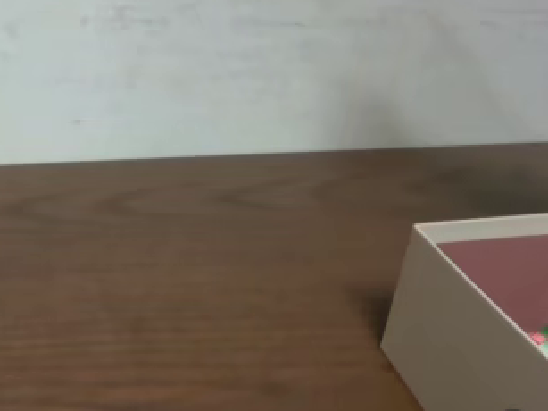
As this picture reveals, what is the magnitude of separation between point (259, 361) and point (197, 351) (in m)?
0.040

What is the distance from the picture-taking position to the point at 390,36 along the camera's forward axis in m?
0.612

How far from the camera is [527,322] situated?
0.407 meters

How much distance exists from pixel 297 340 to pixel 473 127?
42.0 centimetres

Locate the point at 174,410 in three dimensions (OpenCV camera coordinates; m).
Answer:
(-0.056, 0.114, 0.313)

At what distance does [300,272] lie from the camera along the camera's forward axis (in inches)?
17.70

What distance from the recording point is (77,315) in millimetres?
371

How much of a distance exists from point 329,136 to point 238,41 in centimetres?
14.9

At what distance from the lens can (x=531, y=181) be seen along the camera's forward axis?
0.652m

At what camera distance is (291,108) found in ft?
2.019

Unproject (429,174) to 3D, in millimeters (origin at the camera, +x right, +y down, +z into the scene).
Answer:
(161, -32, 640)

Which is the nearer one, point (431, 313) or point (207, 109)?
point (431, 313)

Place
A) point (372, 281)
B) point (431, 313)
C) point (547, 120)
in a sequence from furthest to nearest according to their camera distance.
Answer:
1. point (547, 120)
2. point (372, 281)
3. point (431, 313)

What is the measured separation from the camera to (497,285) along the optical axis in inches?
14.94

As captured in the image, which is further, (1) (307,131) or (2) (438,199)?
(1) (307,131)

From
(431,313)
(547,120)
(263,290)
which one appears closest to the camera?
(431,313)

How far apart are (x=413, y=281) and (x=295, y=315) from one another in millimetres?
94

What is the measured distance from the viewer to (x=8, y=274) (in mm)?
400

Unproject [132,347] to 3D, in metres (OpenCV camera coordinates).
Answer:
(-0.089, 0.089, 0.353)

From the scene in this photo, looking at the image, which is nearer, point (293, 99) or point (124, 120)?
point (124, 120)

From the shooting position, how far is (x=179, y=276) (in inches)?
16.71

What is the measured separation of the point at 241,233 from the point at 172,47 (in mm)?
193
